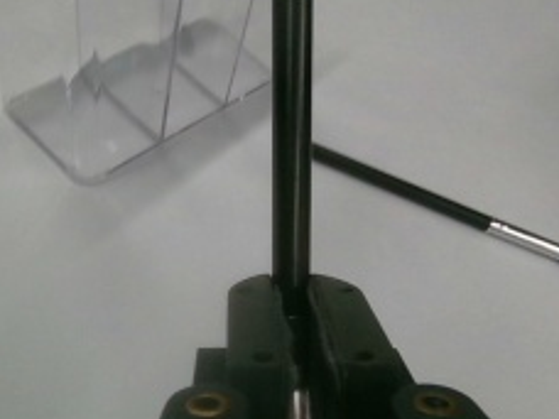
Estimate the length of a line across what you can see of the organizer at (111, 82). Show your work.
Physical size ≈ 12.1 cm
Opposite edges: (1, 88), (261, 88)
Apparent size = 261 − 1 = 260 px
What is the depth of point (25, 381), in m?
0.177
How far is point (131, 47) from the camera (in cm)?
18.0
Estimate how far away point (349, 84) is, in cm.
29.1
